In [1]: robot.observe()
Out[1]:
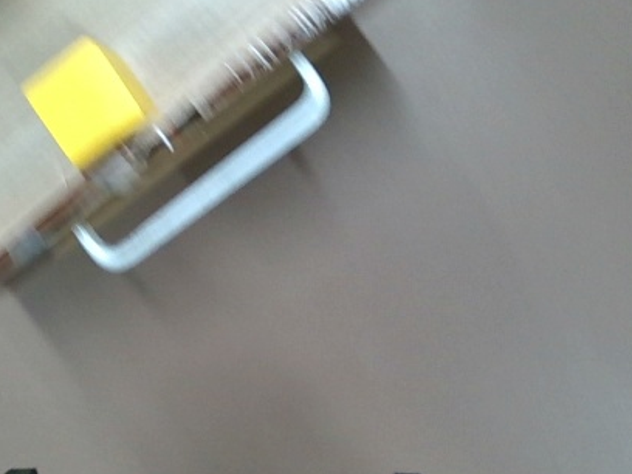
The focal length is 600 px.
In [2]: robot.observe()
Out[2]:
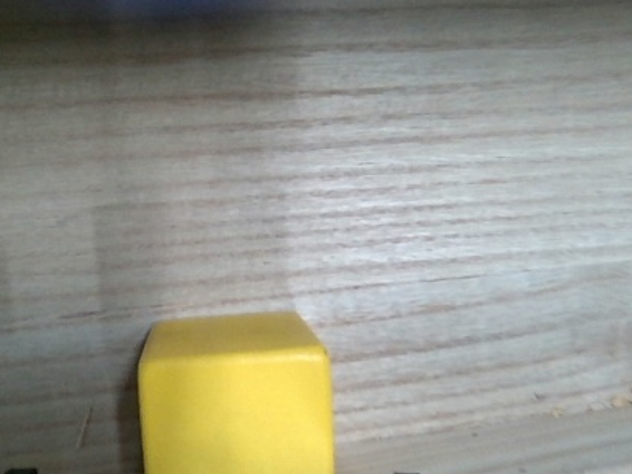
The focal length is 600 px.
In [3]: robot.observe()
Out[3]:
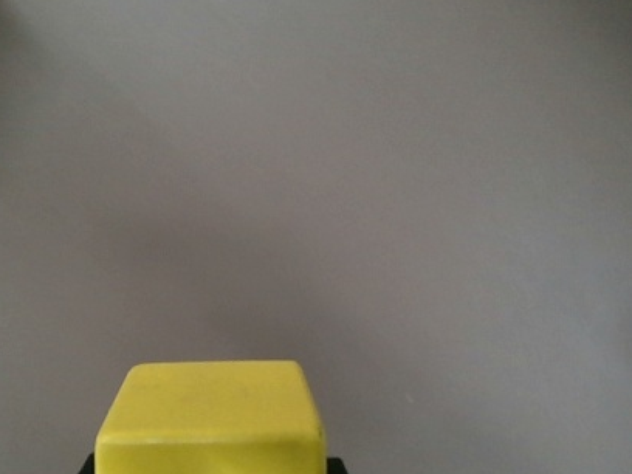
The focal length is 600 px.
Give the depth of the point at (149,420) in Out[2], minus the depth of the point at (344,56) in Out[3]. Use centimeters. -29.0
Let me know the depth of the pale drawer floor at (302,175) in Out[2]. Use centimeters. 19.3
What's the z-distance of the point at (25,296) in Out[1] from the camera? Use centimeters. 49.1
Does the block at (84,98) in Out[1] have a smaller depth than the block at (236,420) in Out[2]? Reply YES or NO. NO
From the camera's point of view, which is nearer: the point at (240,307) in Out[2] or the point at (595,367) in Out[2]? point at (240,307) in Out[2]
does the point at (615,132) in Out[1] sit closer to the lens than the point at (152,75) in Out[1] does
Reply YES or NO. NO
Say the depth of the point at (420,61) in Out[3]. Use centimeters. 43.9
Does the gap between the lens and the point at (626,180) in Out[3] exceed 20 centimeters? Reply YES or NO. YES
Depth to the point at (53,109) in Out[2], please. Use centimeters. 17.5
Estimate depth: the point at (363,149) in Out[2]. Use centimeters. 19.6
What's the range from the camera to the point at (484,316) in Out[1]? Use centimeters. 48.2
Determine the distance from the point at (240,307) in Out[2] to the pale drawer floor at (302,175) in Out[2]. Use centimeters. 4.6
